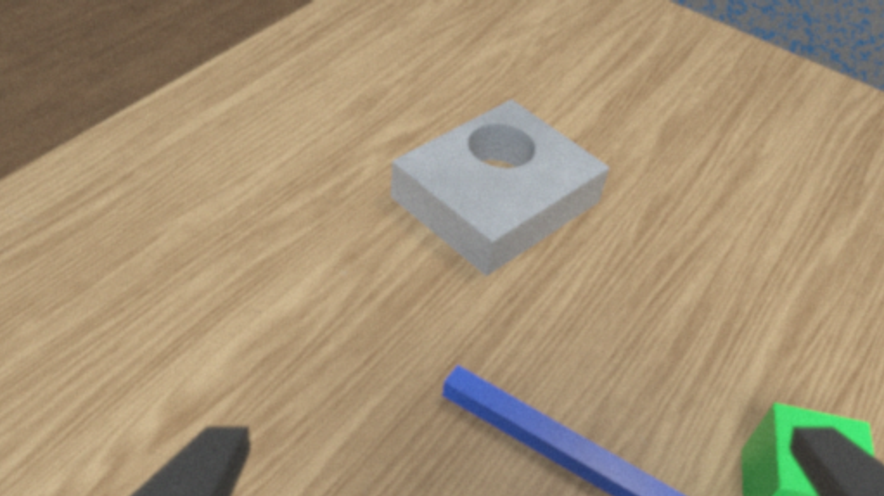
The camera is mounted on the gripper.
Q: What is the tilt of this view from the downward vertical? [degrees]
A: 44 degrees
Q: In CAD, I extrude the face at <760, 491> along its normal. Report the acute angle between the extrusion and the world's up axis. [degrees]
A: 90 degrees
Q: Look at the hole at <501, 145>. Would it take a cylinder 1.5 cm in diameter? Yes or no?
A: Yes
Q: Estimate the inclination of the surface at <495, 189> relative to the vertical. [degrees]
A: 90 degrees
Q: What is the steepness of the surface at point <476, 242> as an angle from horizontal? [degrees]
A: 89 degrees
